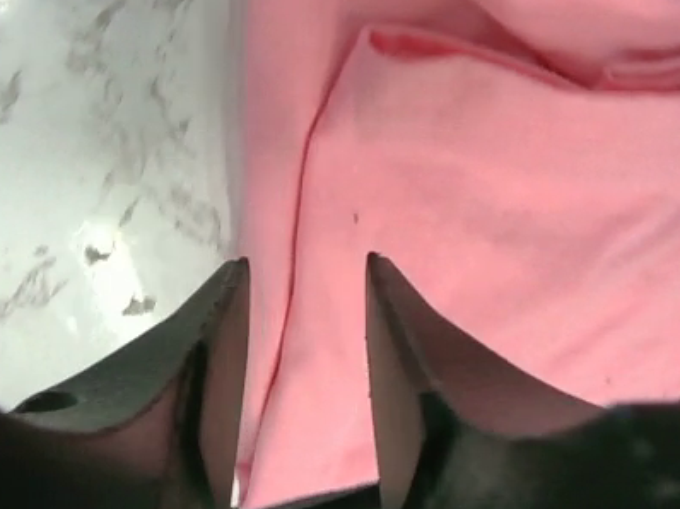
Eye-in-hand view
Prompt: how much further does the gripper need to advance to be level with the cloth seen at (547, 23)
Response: Roughly 5.2 cm ahead of the tips.

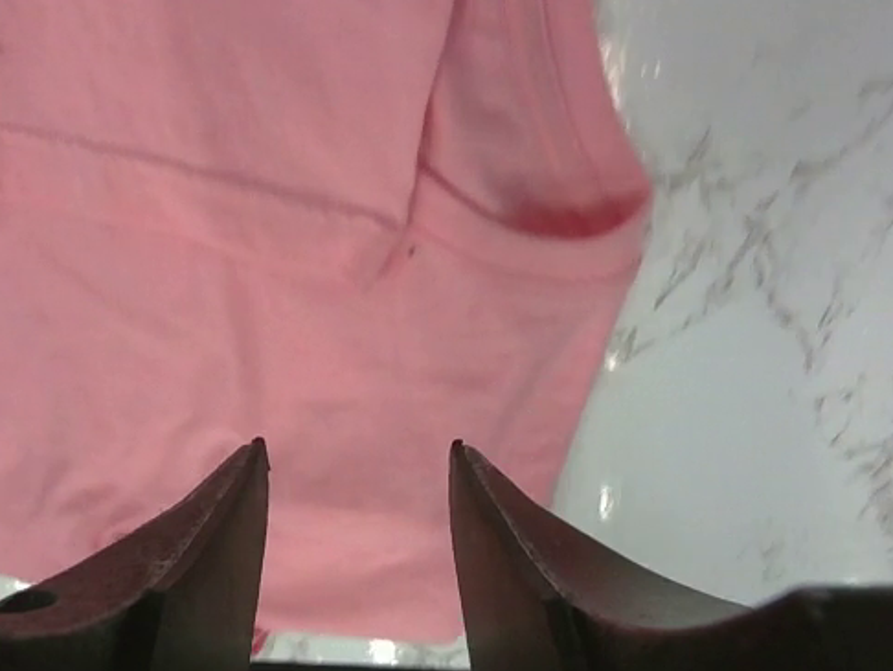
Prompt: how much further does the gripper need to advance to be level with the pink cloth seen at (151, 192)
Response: Roughly 11.0 cm ahead of the tips.

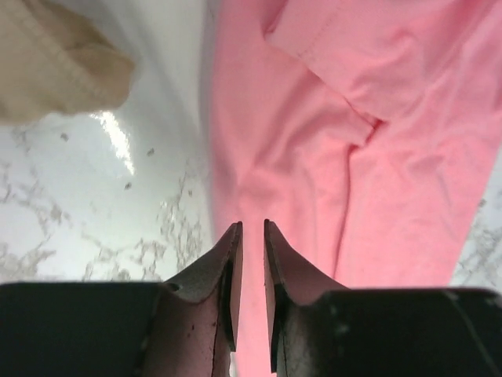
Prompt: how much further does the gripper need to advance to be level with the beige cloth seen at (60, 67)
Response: Roughly 0.9 cm ahead of the tips.

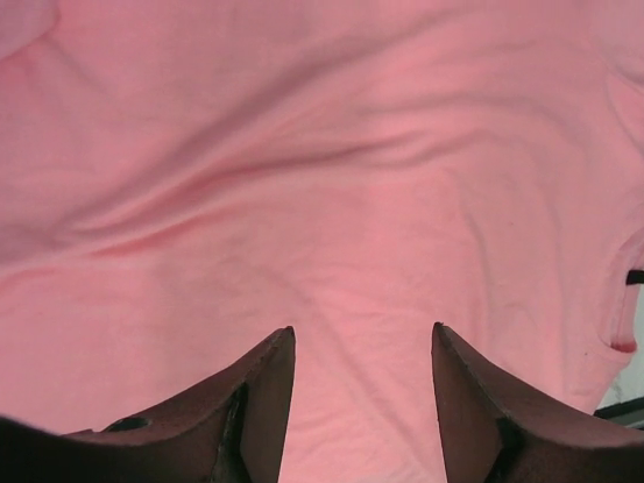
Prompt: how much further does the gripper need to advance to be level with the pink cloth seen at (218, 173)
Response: Roughly 13.9 cm ahead of the tips.

